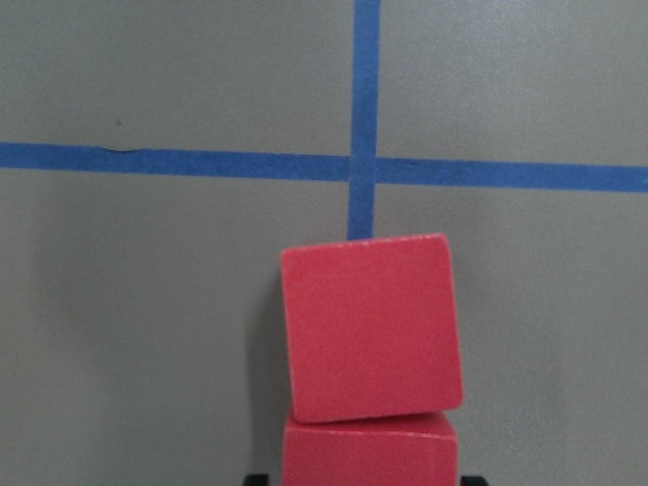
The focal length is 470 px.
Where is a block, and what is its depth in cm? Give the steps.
Position in the image: (370, 303)
Opposite edges: (364, 241), (379, 416)
Size in pixels = √((379 - 364)² + (416 - 241)²) = 176 px
Real size ≈ 5.1 cm
Depth = focal length × real size / size in pixels = 470 × 5.1 / 176 = 13.6 cm
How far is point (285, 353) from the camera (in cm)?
18.4
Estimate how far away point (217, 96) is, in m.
0.184
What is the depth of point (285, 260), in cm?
13.6
